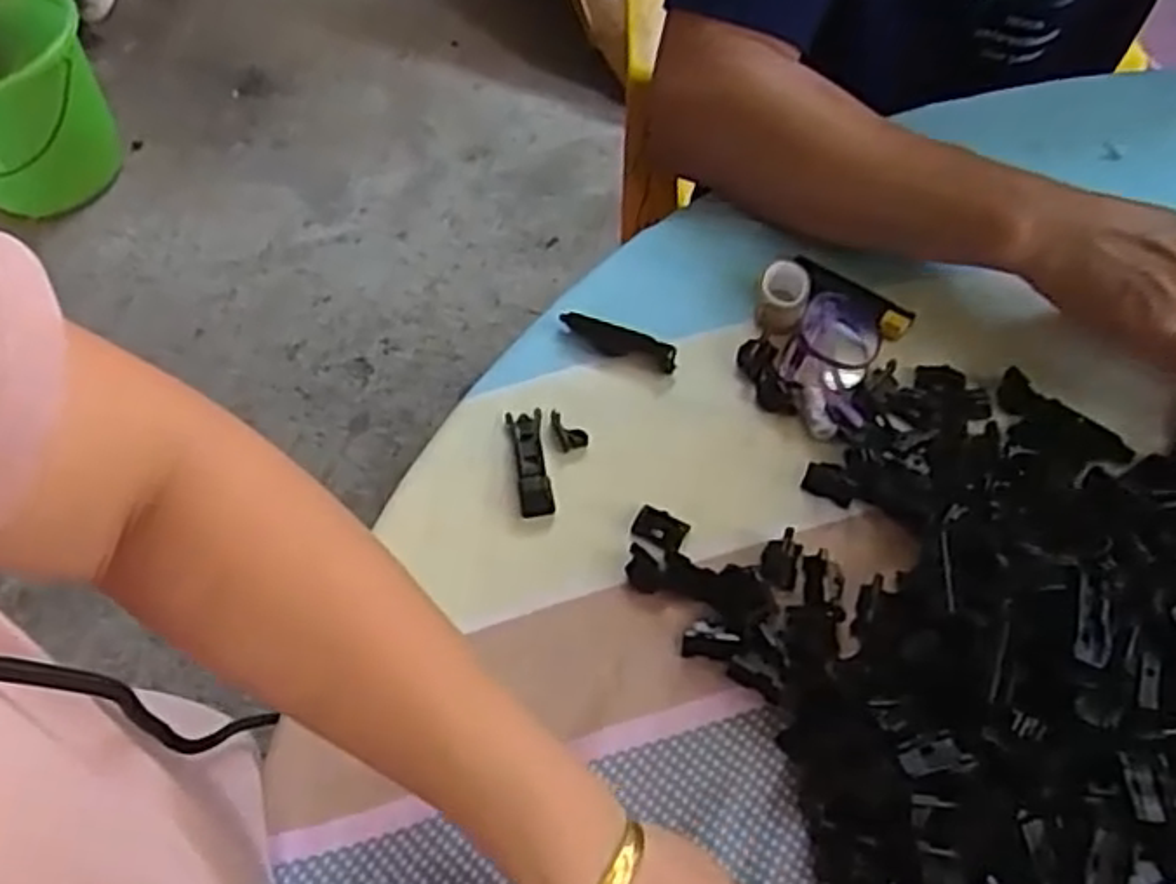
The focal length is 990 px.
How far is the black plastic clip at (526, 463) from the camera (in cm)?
54.2
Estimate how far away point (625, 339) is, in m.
0.576
